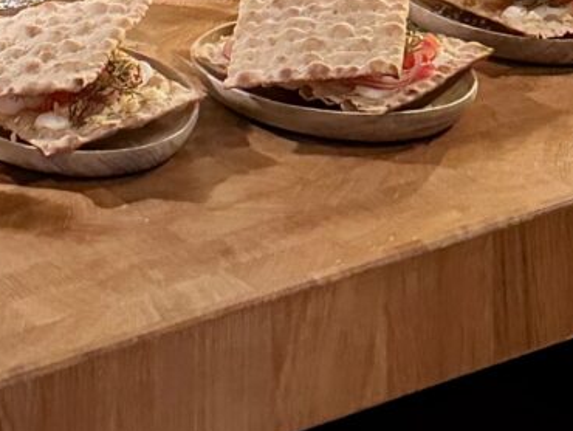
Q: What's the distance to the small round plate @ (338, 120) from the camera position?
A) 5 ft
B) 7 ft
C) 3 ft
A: A
